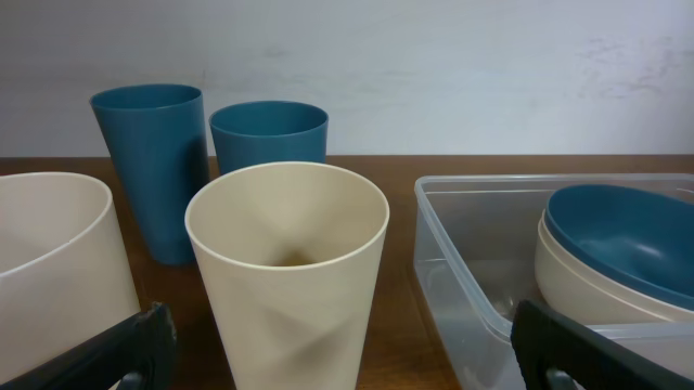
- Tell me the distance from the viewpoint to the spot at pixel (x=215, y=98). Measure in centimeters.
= 57.8
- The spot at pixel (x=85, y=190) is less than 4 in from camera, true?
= no
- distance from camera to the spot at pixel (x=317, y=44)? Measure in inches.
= 22.0
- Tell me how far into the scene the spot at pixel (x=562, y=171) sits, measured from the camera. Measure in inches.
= 24.8
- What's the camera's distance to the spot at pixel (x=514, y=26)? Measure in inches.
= 22.7
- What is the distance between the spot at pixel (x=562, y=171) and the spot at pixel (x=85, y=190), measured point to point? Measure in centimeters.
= 68.9
